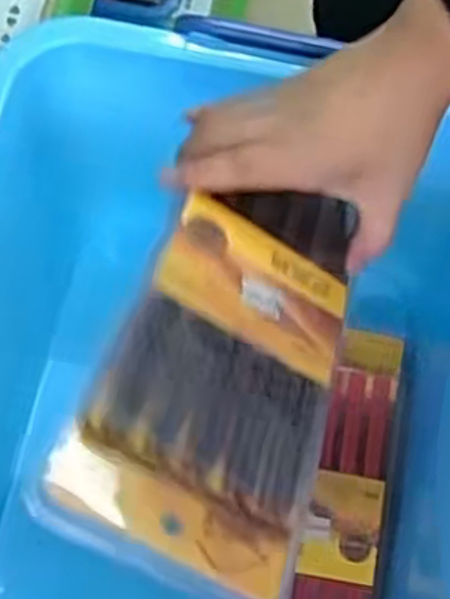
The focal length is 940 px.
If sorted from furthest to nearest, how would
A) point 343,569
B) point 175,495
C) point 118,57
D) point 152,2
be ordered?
point 152,2
point 343,569
point 118,57
point 175,495

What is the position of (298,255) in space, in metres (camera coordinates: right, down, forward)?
(0.041, -0.024, 0.519)

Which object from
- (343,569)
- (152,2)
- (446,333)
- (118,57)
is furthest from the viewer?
(152,2)

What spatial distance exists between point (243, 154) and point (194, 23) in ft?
0.519

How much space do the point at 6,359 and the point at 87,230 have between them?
0.421 feet

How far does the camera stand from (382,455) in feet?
2.622

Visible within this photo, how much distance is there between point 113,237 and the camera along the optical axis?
825 millimetres

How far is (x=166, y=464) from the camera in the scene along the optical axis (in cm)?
41.6

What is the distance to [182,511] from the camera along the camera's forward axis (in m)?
0.409

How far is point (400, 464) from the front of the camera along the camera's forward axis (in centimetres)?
80.5

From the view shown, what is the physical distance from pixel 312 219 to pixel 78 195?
1.062ft

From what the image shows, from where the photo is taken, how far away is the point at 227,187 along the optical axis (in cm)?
50.6

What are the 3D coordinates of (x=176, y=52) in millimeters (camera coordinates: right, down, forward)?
(-32, -163, 616)

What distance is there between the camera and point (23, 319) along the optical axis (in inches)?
31.82

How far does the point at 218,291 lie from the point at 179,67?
0.219 meters

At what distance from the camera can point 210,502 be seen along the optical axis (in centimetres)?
41.6

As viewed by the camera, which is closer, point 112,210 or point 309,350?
point 309,350

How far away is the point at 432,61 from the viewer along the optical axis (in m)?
0.483

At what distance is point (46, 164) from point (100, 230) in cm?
7.5

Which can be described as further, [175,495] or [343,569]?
[343,569]

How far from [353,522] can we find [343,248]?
0.272 metres

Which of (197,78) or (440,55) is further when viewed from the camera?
(197,78)

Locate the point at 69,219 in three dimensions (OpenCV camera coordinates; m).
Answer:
(-0.133, -0.068, 0.808)
